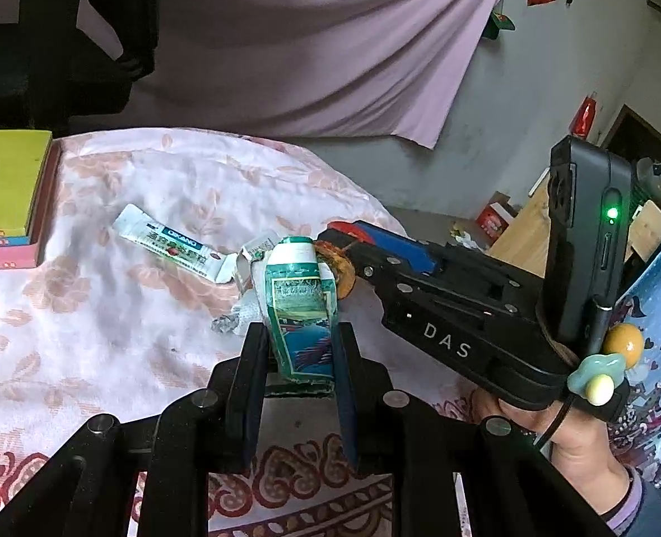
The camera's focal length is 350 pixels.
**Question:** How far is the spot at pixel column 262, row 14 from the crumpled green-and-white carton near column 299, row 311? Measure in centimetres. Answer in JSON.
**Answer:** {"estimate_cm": 95.8}

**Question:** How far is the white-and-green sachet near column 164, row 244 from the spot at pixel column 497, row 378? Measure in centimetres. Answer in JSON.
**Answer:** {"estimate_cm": 18.5}

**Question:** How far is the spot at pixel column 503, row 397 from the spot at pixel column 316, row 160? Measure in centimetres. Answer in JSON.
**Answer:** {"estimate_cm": 34.1}

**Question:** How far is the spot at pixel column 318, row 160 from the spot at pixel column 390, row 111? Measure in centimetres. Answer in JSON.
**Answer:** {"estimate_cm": 103.5}

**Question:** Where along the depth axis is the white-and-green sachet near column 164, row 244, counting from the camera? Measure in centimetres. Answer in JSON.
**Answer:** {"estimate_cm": 18.7}

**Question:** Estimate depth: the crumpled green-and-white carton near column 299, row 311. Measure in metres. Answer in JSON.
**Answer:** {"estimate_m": 0.127}

